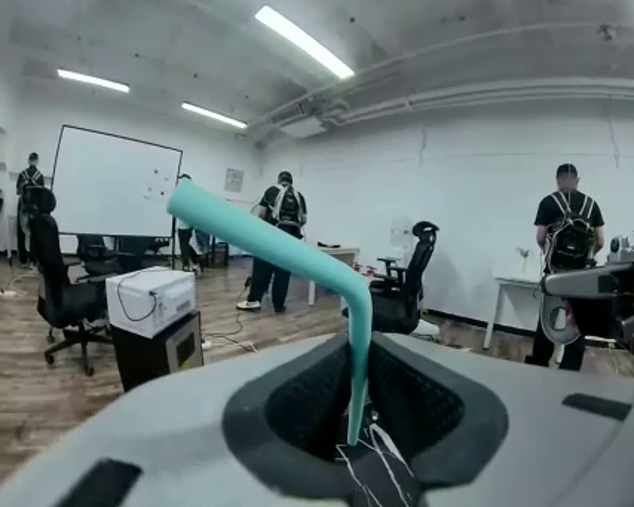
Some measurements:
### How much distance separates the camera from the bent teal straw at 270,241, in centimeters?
I'd estimate 7.6 cm.

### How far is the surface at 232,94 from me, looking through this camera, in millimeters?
Maybe 3793 mm.

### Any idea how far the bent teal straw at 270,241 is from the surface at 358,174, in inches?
My estimate is 151.7 in.

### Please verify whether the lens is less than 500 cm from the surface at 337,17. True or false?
true

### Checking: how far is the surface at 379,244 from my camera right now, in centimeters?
337.7 cm or so.

